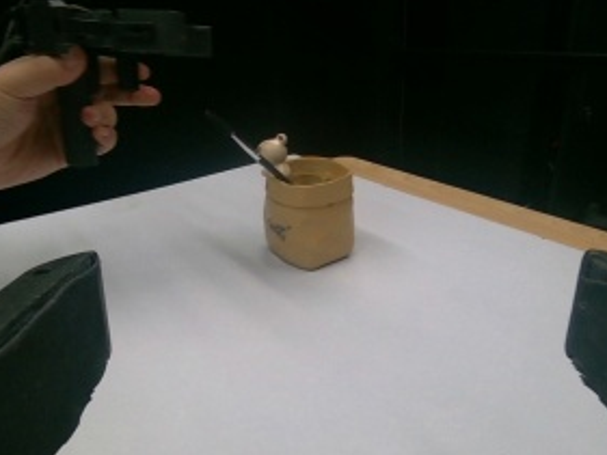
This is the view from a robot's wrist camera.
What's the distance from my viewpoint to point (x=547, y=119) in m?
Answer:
about 1.445 m
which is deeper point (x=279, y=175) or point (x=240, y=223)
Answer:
point (x=240, y=223)
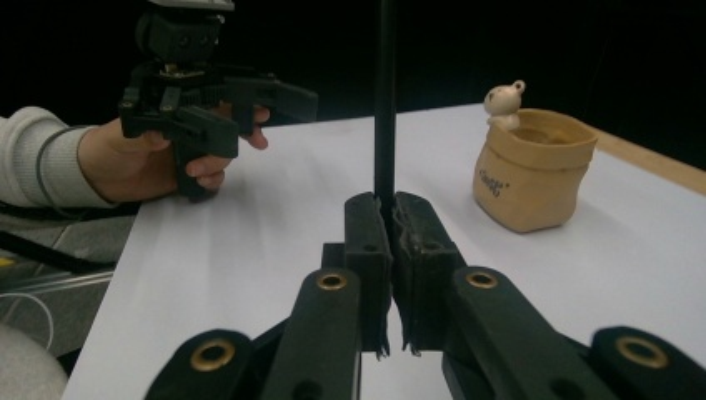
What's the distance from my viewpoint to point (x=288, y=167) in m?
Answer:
about 0.393 m
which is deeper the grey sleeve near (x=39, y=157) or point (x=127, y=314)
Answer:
the grey sleeve near (x=39, y=157)
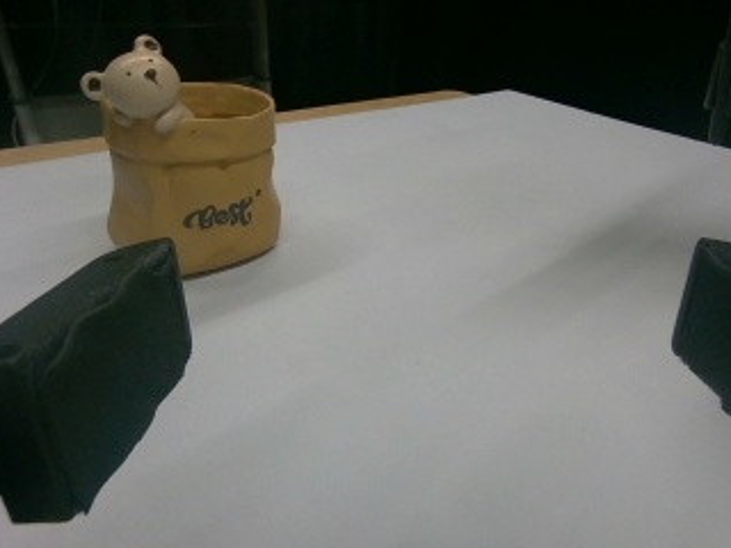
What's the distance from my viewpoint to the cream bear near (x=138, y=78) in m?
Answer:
about 0.192 m
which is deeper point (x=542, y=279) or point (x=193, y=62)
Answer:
point (x=193, y=62)
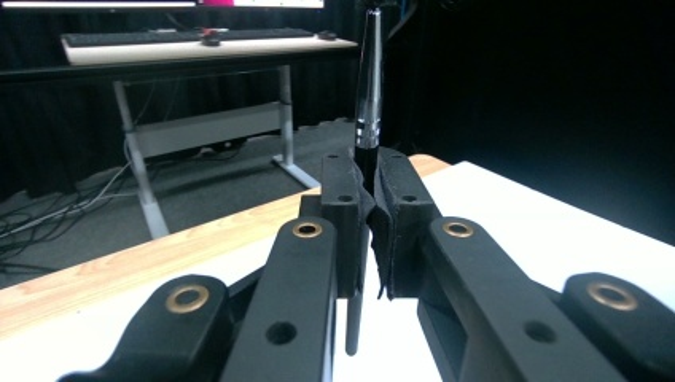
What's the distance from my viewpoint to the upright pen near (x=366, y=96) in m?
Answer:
about 0.103 m
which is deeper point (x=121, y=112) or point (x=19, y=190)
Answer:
point (x=19, y=190)
